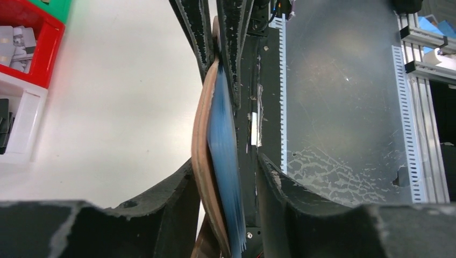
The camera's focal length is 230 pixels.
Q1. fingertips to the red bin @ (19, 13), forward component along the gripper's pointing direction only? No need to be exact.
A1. 0.29 metres.

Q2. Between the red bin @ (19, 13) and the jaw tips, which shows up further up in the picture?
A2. The red bin @ (19, 13).

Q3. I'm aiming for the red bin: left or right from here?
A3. Left.

